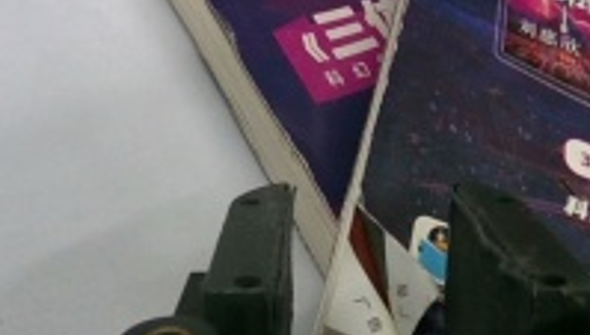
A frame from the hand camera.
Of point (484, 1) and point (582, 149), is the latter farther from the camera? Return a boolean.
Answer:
false
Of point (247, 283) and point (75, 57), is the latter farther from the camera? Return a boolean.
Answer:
true
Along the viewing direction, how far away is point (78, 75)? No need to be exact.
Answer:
160 millimetres
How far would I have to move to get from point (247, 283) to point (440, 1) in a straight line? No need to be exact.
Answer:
104 millimetres
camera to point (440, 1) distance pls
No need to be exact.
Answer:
154 millimetres
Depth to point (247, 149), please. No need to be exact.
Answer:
160 millimetres
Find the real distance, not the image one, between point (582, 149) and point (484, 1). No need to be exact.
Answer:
45 millimetres
